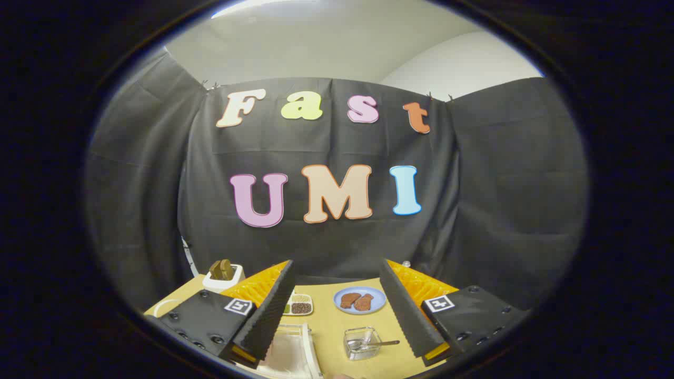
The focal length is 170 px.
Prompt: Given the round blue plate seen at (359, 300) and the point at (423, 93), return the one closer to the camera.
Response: The round blue plate seen at (359, 300).

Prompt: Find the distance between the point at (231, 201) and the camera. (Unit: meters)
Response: 0.751m.

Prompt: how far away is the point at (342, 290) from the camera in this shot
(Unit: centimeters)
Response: 62.5cm.

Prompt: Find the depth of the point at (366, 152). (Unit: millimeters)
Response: 890mm.

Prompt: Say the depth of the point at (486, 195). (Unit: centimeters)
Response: 72.2cm.

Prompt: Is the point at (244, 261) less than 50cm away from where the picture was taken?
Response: No.

